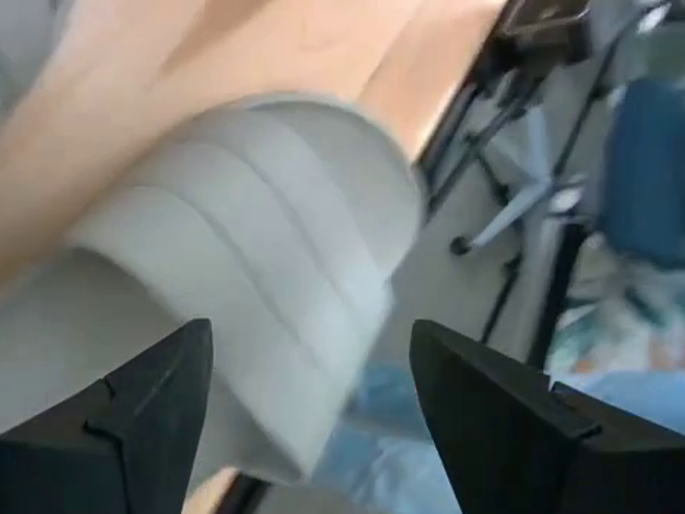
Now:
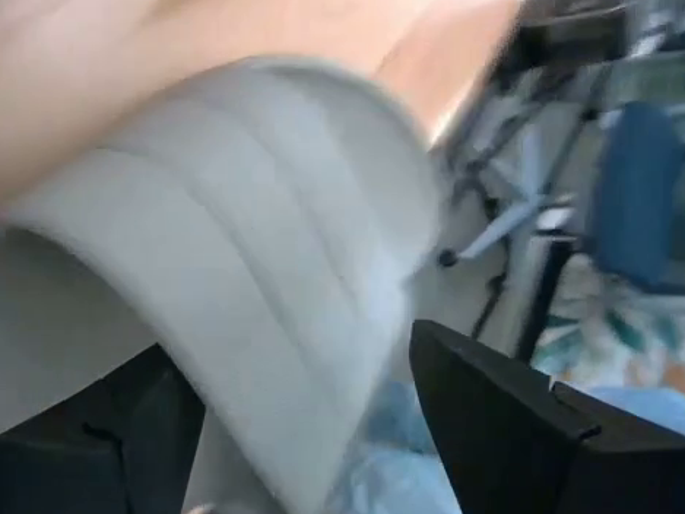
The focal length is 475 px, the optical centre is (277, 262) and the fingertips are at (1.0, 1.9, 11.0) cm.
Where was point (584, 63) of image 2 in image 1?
[553, 65]
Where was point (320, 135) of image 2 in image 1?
[310, 160]
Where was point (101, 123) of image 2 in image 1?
[131, 161]
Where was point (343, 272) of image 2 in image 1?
[333, 276]
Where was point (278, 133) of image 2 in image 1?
[272, 162]
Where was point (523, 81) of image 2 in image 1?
[501, 83]
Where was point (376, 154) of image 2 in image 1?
[356, 172]
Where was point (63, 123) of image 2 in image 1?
[102, 163]
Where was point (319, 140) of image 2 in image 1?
[309, 165]
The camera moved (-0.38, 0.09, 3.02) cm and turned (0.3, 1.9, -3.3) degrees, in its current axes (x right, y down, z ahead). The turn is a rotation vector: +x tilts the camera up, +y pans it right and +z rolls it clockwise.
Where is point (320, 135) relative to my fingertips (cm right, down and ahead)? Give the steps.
In image 1: (310, 160)
Lens distortion: small
With the camera's turn undone = (310, 160) rotated by (-0.3, -1.9, 3.3) degrees = (300, 164)
Disparity in y = 164 - 135 = 29 px
Pixels from centre = 164 - 262 = -98 px
Depth = (focal length · move down - pixels from centre · move ahead) / disparity = (475 · 0.09 - (-98) · 3.02) / 29 = (42.75 - (-295.96)) / 29 = 338.71 / 29 = 11.7 cm
Right of the camera = (x - centre x) · depth / focal length = (320 - 277) · 11.7 / 475 = 1.1 cm
Down from the camera = (y - centre y) · depth / focal length = (135 - 262) · 11.7 / 475 = -3.1 cm
Offset = (right, down, depth) - fingertips = (1.1, -3.1, 11.7) - (1.0, 1.9, 11.0) = (0.1, -5.0, 0.7) cm
Is that point where the fingertips would close? no
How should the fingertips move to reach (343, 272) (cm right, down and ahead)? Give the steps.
In image 1: (333, 276)
Lens distortion: small
With the camera's turn undone = (333, 276) rotated by (-0.3, -1.9, 3.3) degrees = (316, 281)
Disparity in x = 316 - 343 = -27 px
Pixels from centre = 316 - 277 = 39 px
Depth = (focal length · move right - pixels from centre · move ahead) / disparity = (475 · (-0.38) - 39 · 3.02) / (-27) = (-180.5 - 117.78) / (-27) = -298.28 / (-27) = 11.0 cm
Right of the camera = (x - centre x) · depth / focal length = (343 - 277) · 11.0 / 475 = 1.5 cm
Down from the camera = (y - centre y) · depth / focal length = (272 - 262) · 11.0 / 475 = 0.2 cm
Offset = (right, down, depth) - fingertips = (1.5, 0.2, 11.0) - (1.0, 1.9, 11.0) = (0.5, -1.7, 0.0) cm
Is that point where the fingertips would close? maybe
